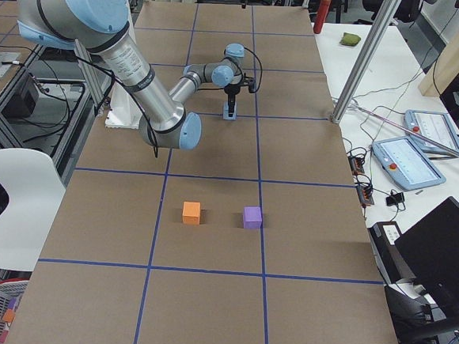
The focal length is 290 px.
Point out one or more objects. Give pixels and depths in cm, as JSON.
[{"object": "red cylinder", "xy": [322, 12], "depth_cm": 201.2}, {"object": "green bean bag", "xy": [350, 39], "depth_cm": 201.5}, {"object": "aluminium frame post", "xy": [386, 12], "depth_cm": 101.4}, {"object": "black monitor", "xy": [430, 248], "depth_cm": 86.6}, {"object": "orange circuit board", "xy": [365, 192], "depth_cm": 127.7}]
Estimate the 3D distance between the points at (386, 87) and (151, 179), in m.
1.536
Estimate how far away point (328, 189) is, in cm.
120.9
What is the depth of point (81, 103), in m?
2.582
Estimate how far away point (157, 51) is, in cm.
179.3
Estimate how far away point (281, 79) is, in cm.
163.6
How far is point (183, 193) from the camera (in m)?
1.194
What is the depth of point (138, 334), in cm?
89.6
